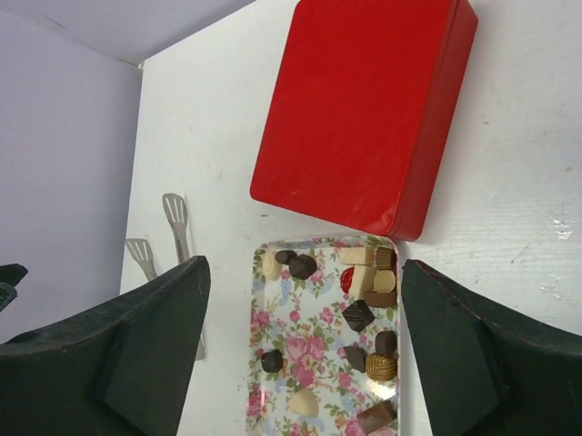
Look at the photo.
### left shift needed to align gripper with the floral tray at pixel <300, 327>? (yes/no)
Yes.

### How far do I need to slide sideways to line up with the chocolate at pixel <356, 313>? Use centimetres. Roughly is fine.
To line the gripper up with the chocolate at pixel <356, 313>, it needs to move 5 centimetres to the right.

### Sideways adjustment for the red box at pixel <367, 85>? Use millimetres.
The left-right offset of the red box at pixel <367, 85> with respect to the end effector is 58 millimetres to the right.

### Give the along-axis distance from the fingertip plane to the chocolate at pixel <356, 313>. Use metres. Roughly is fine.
To be level with the chocolate at pixel <356, 313>, the gripper must still advance 0.11 metres.

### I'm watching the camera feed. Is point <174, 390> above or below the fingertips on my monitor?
Point <174, 390> appears below the fingertips in the frame.

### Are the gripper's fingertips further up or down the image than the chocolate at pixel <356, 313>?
The gripper's fingertips are further up in the image.

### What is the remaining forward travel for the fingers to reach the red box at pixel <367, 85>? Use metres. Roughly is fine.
The along-axis distance from the fingertips to the red box at pixel <367, 85> works out to 0.27 metres.

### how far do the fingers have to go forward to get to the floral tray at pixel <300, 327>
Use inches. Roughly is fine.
Along where the gripper points, the separation between its tips and the floral tray at pixel <300, 327> is 5 inches.

